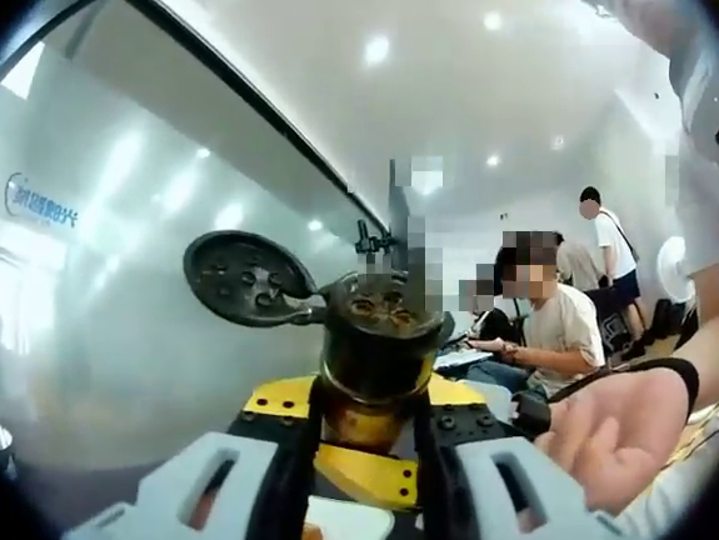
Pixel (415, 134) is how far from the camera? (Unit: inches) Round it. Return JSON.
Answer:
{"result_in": 67}
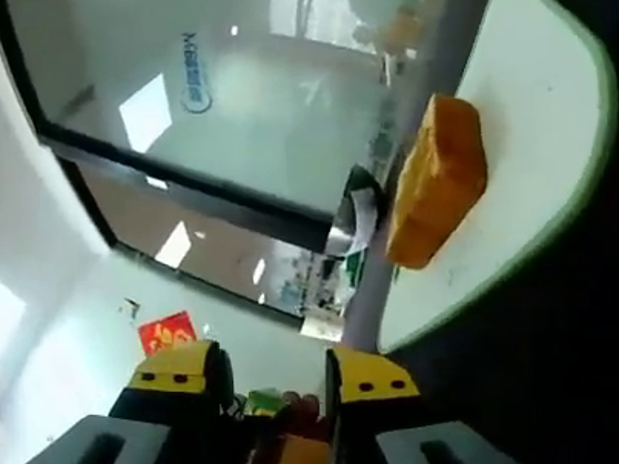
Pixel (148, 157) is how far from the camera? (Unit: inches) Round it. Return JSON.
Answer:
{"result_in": 40}
